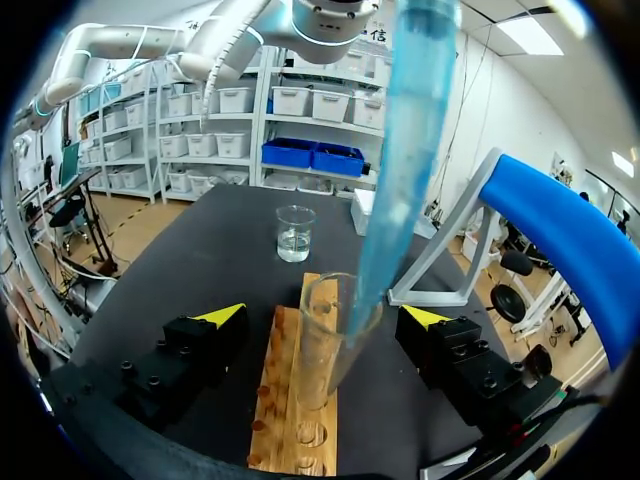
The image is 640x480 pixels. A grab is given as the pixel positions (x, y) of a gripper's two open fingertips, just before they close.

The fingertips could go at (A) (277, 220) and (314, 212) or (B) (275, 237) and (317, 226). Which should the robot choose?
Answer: B

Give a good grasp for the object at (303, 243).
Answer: [[269, 227], [319, 231]]

